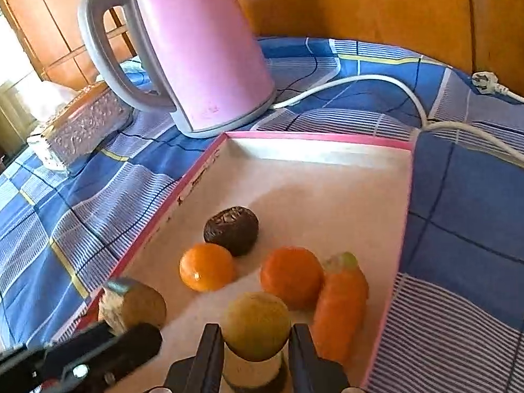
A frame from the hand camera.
To fit around the tan round fruit at (255, 324), the fingers should spread 2.4cm.
From where the picture was taken, the tray at (325, 194) is about 26.5cm away.
